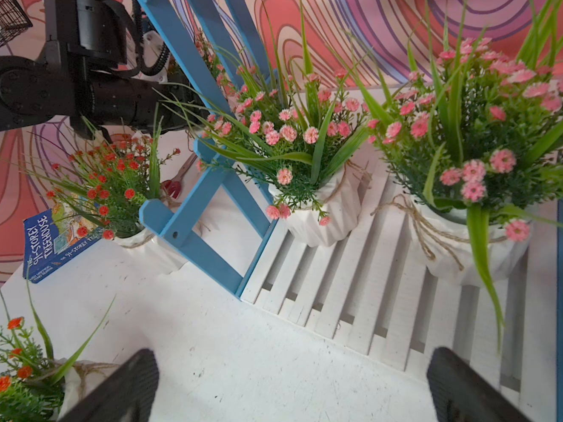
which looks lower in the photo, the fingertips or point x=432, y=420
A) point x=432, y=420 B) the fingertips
A) point x=432, y=420
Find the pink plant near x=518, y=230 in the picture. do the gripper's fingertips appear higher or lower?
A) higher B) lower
B) lower
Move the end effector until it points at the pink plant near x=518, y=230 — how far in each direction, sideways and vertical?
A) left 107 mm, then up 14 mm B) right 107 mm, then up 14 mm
B) right 107 mm, then up 14 mm
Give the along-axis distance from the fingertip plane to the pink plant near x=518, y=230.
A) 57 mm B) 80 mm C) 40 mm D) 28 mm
A) 57 mm
